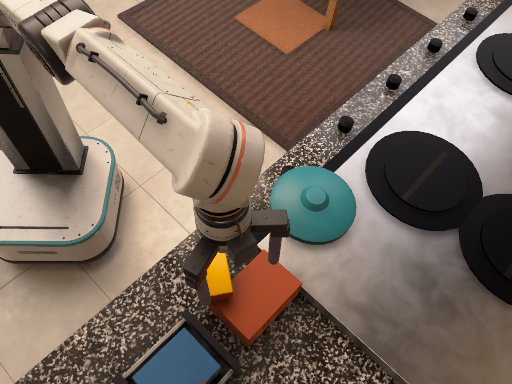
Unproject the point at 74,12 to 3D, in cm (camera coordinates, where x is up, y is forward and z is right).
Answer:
(25.0, 59.1, -25.2)

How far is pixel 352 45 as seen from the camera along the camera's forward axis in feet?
8.418

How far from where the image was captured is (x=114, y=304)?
0.787 metres

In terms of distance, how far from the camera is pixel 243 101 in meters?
2.274

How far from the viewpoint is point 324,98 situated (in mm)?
2327

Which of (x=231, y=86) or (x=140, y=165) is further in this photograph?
(x=231, y=86)

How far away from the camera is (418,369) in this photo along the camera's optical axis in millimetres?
737

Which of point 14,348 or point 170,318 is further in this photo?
point 14,348

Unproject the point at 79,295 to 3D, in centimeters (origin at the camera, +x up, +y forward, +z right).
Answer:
(-41.6, 170.6, -70.9)

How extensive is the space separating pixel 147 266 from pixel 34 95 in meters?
0.806

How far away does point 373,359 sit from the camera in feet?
2.513

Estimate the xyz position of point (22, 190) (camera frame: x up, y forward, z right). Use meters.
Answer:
(0.006, 1.639, -0.901)

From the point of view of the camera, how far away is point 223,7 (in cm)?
266.4

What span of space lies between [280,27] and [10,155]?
1703 mm

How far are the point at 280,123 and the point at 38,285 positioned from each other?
1.342 metres

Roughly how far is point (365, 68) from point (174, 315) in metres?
2.088

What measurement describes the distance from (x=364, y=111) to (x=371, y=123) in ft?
0.194

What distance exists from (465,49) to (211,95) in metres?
1.399

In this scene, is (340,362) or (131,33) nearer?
(340,362)

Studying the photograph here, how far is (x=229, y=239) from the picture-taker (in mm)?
497

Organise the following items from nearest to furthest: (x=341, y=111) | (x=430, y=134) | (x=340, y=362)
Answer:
1. (x=340, y=362)
2. (x=430, y=134)
3. (x=341, y=111)

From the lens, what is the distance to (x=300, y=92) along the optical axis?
92.02 inches

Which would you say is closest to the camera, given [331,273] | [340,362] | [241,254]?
[241,254]
